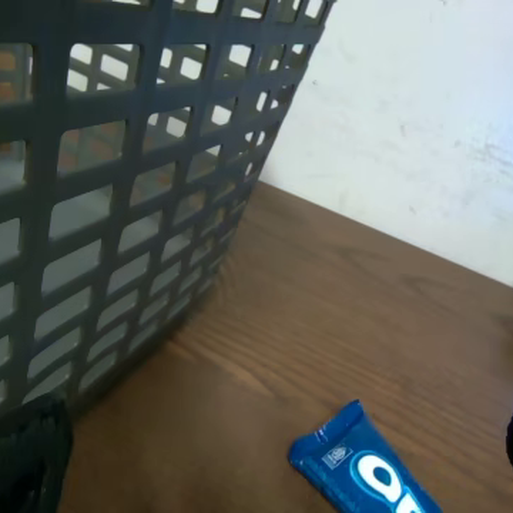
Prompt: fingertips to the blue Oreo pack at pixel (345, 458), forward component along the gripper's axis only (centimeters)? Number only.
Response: 12.4

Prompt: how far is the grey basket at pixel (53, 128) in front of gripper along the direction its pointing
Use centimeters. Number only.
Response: 4.9

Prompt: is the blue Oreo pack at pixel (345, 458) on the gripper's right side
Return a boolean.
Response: true

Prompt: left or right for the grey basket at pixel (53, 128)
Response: left

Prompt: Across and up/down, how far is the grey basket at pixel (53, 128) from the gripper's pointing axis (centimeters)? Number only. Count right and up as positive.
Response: (-5.9, 5.0)

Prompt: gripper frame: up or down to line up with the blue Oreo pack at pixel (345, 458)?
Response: down

